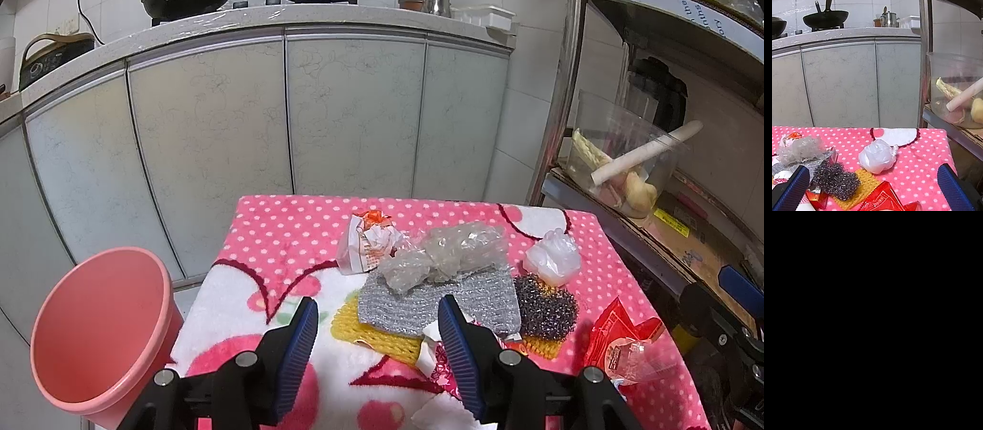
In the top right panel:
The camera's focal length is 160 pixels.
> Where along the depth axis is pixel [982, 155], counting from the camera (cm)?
It's roughly 29.1 cm from the lens.
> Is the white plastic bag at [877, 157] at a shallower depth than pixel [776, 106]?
Yep
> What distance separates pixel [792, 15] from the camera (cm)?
About 106.9 cm from the camera.
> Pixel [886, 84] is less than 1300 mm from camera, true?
Yep
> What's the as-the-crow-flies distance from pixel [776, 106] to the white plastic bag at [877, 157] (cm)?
Somewhere around 74.3 cm.
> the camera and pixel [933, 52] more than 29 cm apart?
Yep
